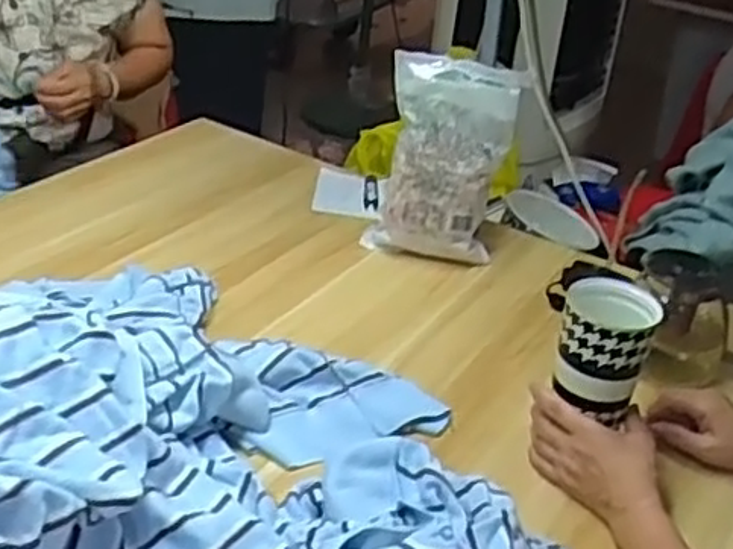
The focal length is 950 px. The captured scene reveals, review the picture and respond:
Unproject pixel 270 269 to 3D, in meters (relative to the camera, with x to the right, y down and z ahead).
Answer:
(-0.115, -0.006, 1.148)

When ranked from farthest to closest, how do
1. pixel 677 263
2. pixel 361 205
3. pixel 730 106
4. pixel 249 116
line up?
pixel 249 116 → pixel 730 106 → pixel 361 205 → pixel 677 263

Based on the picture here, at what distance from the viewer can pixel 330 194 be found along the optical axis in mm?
1338

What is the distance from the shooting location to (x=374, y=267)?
118.7 cm

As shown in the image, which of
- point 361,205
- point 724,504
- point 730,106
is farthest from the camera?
point 730,106

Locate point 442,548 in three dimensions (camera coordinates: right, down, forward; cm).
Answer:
(5.3, 19.0, 66.0)

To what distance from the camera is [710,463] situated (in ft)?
2.998

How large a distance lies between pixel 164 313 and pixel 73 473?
1.342 feet

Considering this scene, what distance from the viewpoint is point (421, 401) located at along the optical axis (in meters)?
0.938

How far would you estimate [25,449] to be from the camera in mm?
599

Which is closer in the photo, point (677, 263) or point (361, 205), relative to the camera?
point (677, 263)

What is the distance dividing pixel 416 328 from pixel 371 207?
0.911 ft

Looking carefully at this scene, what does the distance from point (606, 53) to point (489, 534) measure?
7.137 feet

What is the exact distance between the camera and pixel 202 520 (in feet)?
2.252

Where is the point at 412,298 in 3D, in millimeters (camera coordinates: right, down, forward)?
(55, 28, 1149)

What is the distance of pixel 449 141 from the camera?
3.753ft

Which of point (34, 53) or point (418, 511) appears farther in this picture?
point (34, 53)

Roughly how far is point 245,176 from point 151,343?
582mm

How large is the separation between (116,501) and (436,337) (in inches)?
21.37

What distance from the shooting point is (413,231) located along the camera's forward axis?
119.4 cm

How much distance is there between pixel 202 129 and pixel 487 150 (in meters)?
0.561

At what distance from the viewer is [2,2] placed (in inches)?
54.90

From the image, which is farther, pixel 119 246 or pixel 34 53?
pixel 34 53
